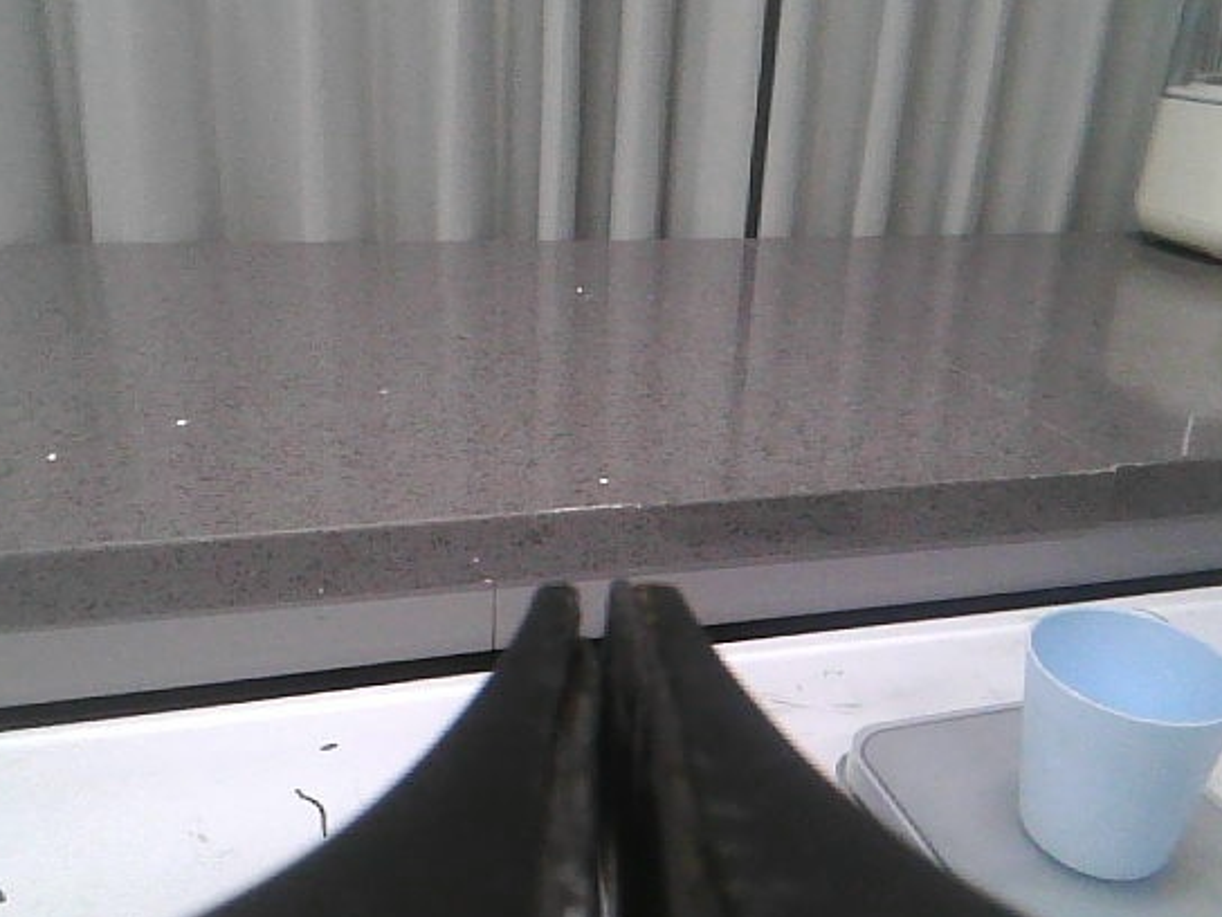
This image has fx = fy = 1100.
What's the depth to the pale blue cup in millimeters? Just the number. 399
